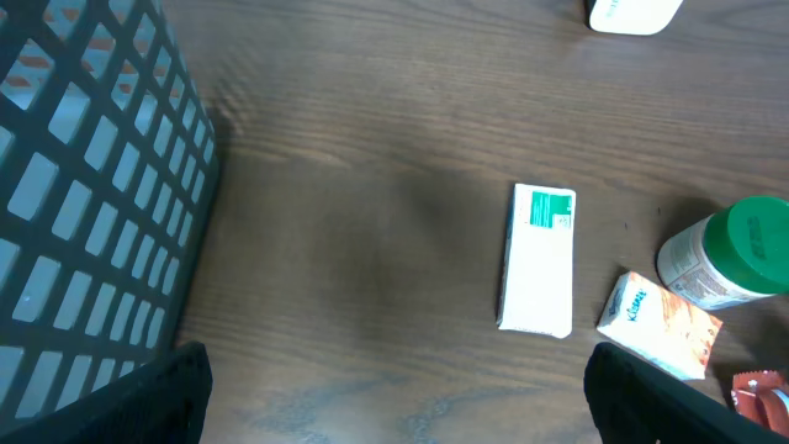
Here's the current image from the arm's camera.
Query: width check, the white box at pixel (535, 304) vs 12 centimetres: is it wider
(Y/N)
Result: N
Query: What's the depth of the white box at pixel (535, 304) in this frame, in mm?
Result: Estimated at 303 millimetres.
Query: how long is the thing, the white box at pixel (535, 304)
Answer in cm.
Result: My estimate is 12 centimetres.
